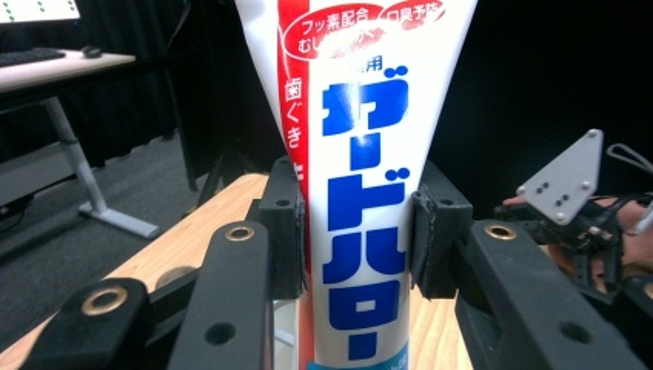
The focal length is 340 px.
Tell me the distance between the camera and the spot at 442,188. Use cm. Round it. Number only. 9
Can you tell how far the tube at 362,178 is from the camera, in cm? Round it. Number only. 9
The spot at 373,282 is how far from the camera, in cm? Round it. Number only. 9
